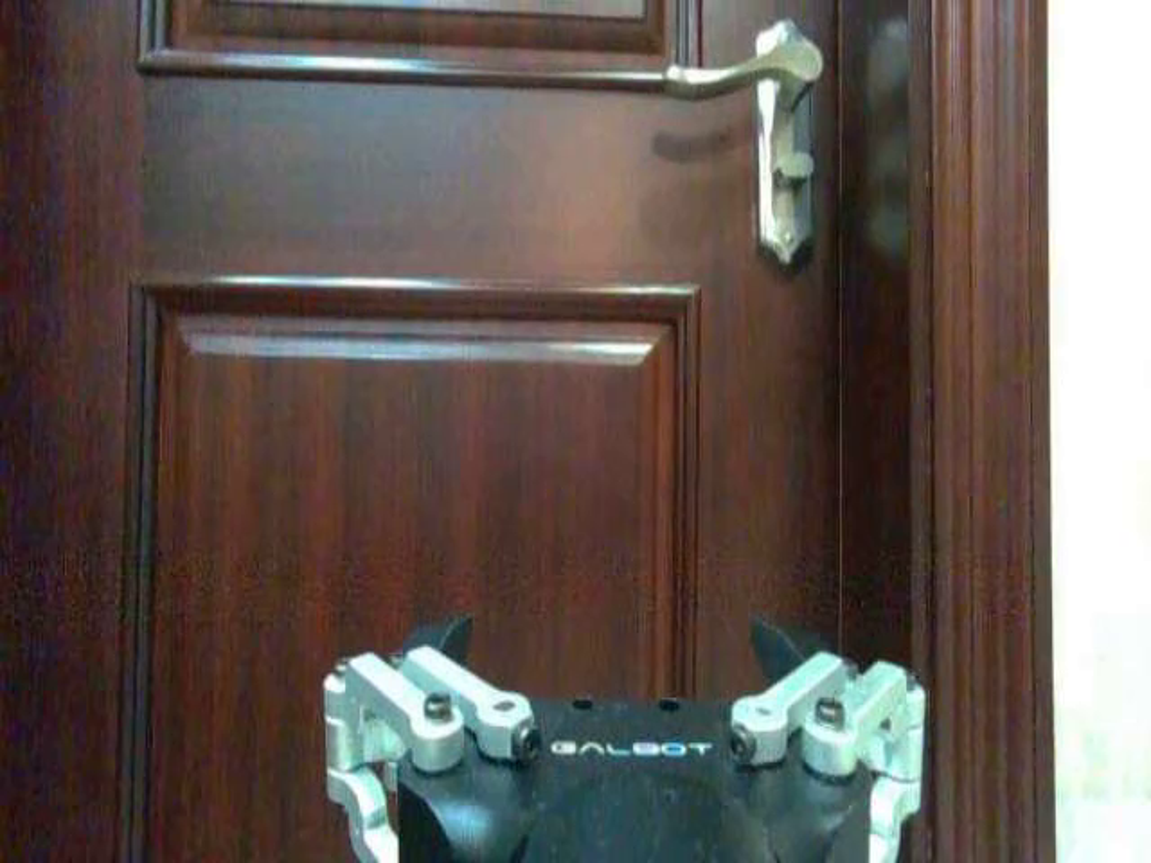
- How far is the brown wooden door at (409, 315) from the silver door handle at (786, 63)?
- 12.8 in
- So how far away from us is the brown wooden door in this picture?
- 18.6 in
